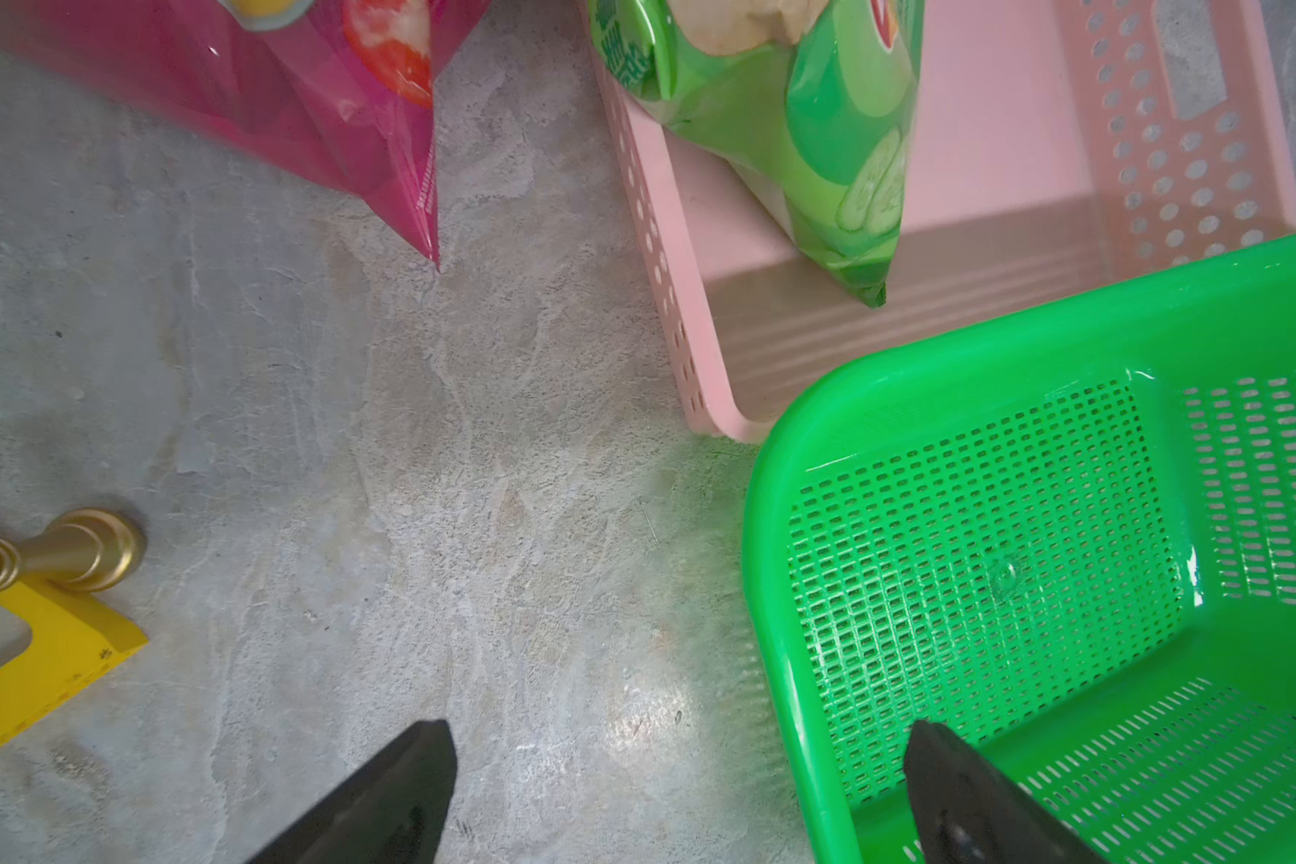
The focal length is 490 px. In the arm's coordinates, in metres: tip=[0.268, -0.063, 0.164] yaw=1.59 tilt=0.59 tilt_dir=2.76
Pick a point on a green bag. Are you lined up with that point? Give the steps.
Green bag: pixel (786, 83)
Going straight down, the gripper lands at: (607, 587)
Offset right in the picture ~ 0.036 m
Offset up in the picture ~ 0.149 m
Picture right, in the arm's axes = (cos(yaw), sin(yaw)) = (cos(1.59), sin(1.59)) = (-0.019, 1.000)
Picture up, in the arm's axes = (-sin(yaw), cos(yaw)) = (-1.000, -0.019)
Move = offset right * picture right + offset up * picture up = 0.036 * (-0.019, 1.000) + 0.149 * (-1.000, -0.019) = (-0.150, 0.033) m
Goal = tip + move = (0.268, -0.063) + (-0.150, 0.033) = (0.118, -0.030) m
Length of the move = sqrt((-0.150)**2 + 0.033**2) = 0.154 m
Lined up (within 0.02 m)? 0.154 >= 0.02, so no
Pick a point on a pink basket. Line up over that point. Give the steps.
Pink basket: pixel (1069, 190)
Going straight down, the gripper lands at: (607, 587)
Offset right in the picture ~ 0.296 m
Offset up in the picture ~ 0.225 m
Picture right, in the arm's axes = (cos(yaw), sin(yaw)) = (cos(1.59), sin(1.59)) = (-0.019, 1.000)
Picture up, in the arm's axes = (-sin(yaw), cos(yaw)) = (-1.000, -0.019)
Move = offset right * picture right + offset up * picture up = 0.296 * (-0.019, 1.000) + 0.225 * (-1.000, -0.019) = (-0.231, 0.292) m
Goal = tip + move = (0.268, -0.063) + (-0.231, 0.292) = (0.037, 0.229) m
Length of the move = sqrt((-0.231)**2 + 0.292**2) = 0.372 m
Lined up before the move (within 0.02 m)? 0.372 >= 0.02, so no
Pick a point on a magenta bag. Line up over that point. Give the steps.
Magenta bag: pixel (302, 80)
Going straight down, the gripper lands at: (607, 587)
Offset right in the picture ~ -0.097 m
Offset up in the picture ~ 0.155 m
Picture right, in the arm's axes = (cos(yaw), sin(yaw)) = (cos(1.59), sin(1.59)) = (-0.019, 1.000)
Picture up, in the arm's axes = (-sin(yaw), cos(yaw)) = (-1.000, -0.019)
Move = offset right * picture right + offset up * picture up = -0.097 * (-0.019, 1.000) + 0.155 * (-1.000, -0.019) = (-0.153, -0.100) m
Goal = tip + move = (0.268, -0.063) + (-0.153, -0.100) = (0.115, -0.163) m
Length of the move = sqrt((-0.153)**2 + (-0.100)**2) = 0.183 m
Lined up before the move (within 0.02 m)? 0.183 >= 0.02, so no
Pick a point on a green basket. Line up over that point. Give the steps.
Green basket: pixel (1074, 535)
Going straight down, the gripper lands at: (607, 587)
Offset right in the picture ~ 0.286 m
Offset up in the picture ~ 0.017 m
Picture right, in the arm's axes = (cos(yaw), sin(yaw)) = (cos(1.59), sin(1.59)) = (-0.019, 1.000)
Picture up, in the arm's axes = (-sin(yaw), cos(yaw)) = (-1.000, -0.019)
Move = offset right * picture right + offset up * picture up = 0.286 * (-0.019, 1.000) + 0.017 * (-1.000, -0.019) = (-0.022, 0.286) m
Goal = tip + move = (0.268, -0.063) + (-0.022, 0.286) = (0.246, 0.223) m
Length of the move = sqrt((-0.022)**2 + 0.286**2) = 0.287 m
Lined up before the move (within 0.02 m)? 0.287 >= 0.02, so no
